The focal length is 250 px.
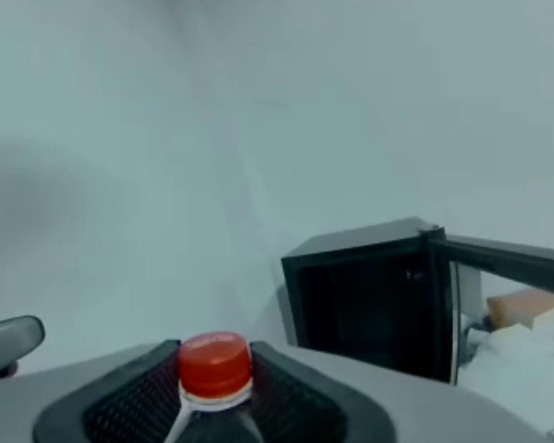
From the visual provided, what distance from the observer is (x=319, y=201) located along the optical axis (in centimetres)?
96.1

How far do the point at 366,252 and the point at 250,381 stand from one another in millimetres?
561

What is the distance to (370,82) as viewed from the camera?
83.9 centimetres

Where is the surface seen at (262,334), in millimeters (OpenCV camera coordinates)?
(-52, 510, 1066)

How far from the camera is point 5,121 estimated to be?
0.32 meters

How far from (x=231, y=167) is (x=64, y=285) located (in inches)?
30.66

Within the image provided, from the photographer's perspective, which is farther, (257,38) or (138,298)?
(257,38)

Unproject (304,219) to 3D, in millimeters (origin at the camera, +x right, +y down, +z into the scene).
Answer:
(109, -7, 987)

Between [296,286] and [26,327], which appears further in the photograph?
[296,286]

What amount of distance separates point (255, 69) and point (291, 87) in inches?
7.30

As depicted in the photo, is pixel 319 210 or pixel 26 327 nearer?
pixel 26 327

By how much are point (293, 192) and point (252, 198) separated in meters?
0.17

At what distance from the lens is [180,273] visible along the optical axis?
751mm

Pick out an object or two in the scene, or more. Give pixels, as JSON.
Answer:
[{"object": "open fridge", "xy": [370, 298]}]

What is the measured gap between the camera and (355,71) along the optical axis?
84.8 centimetres

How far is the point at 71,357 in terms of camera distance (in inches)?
14.85

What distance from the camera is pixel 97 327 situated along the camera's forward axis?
17.95 inches

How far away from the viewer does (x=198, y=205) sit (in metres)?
0.91
